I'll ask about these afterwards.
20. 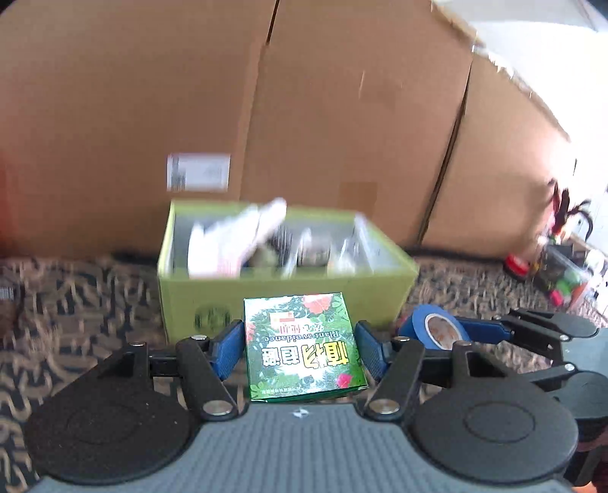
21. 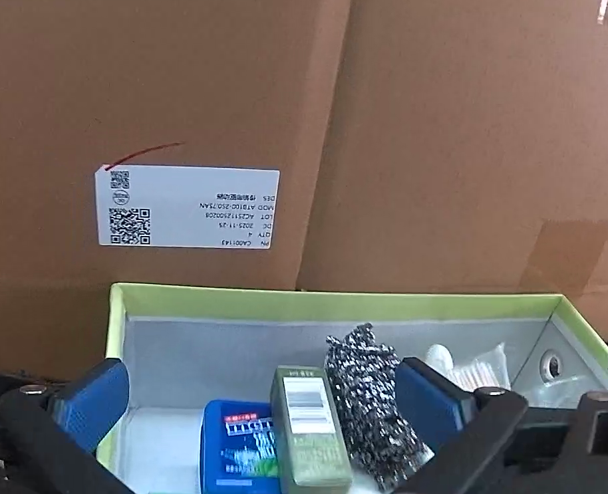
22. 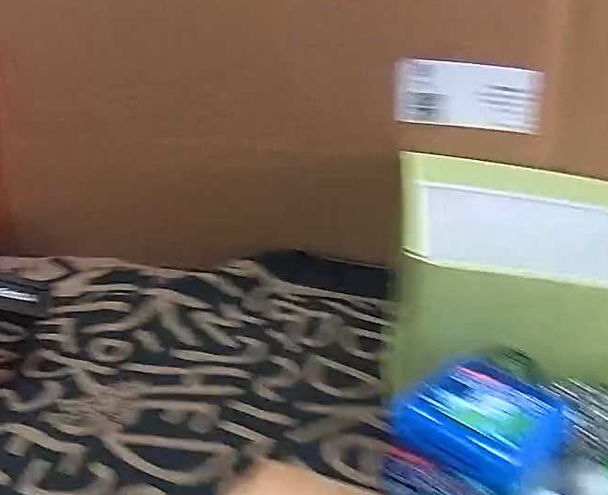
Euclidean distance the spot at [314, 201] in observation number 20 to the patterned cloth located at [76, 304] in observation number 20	34.7 centimetres
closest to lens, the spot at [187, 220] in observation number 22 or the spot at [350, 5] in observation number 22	the spot at [350, 5] in observation number 22
